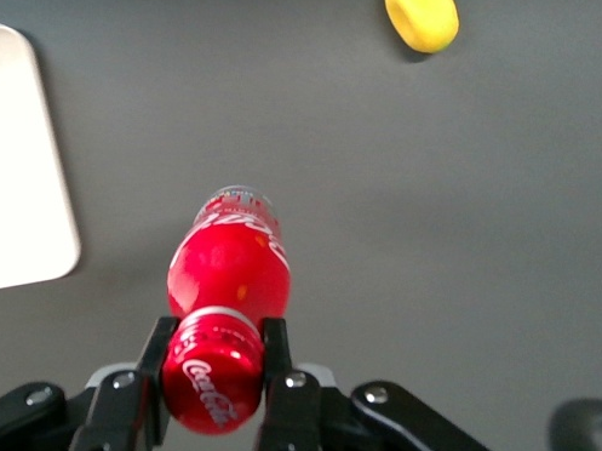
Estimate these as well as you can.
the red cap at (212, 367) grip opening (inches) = 1.0
